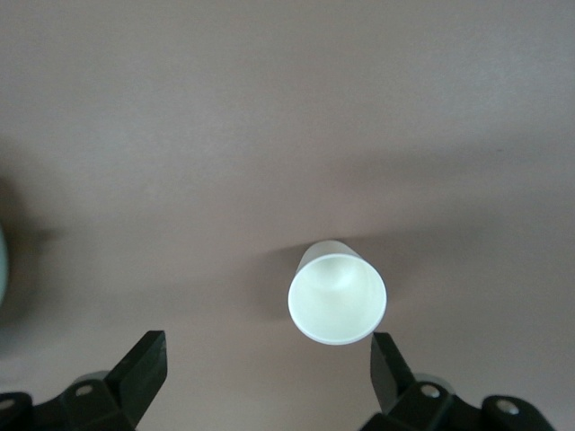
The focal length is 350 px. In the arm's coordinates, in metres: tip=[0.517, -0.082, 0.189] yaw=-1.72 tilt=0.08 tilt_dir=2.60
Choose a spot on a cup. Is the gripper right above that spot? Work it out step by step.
Cup: at (338, 296)
Going straight down, the gripper lands at: (286, 249)
Gap right in the image ≈ 0.051 m
Gap up in the image ≈ -0.044 m
Image right, in the arm's axes = (cos(yaw), sin(yaw)) = (cos(-1.72), sin(-1.72)) = (-0.149, -0.989)
Image up, in the arm's axes = (-sin(yaw), cos(yaw)) = (0.989, -0.149)
Move = gap right × image right + gap up × image up = 0.051 × (-0.149, -0.989) + (-0.044) × (0.989, -0.149) = (-0.051, -0.044) m
Goal = tip + move = (0.517, -0.082) + (-0.051, -0.044) = (0.466, -0.126) m
Length of the move = √((-0.051)² + (-0.044)²) = 0.067 m
Lined up (within 0.02 m)? 0.067 ≥ 0.02, so no
